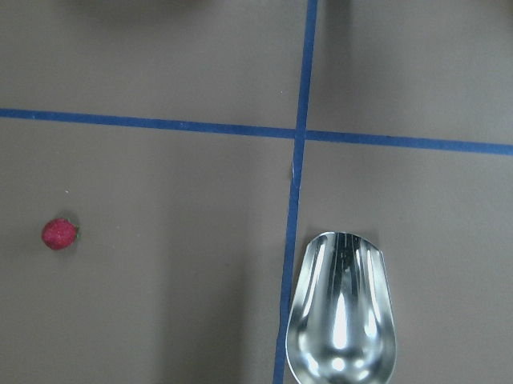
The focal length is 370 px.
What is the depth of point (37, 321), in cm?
39.4
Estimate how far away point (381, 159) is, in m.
0.366
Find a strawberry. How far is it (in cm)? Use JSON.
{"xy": [59, 234], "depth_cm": 36.7}
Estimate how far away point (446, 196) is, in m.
0.360
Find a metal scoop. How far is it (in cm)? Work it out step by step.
Location: (341, 331)
Edges: (292, 308), (390, 308)
Size in pixels = 390 − 292 = 98 px
Actual size ≈ 9.1 cm
Depth = focal length × actual size / size in pixels = 370 × 9.1 / 98 = 34.4 cm
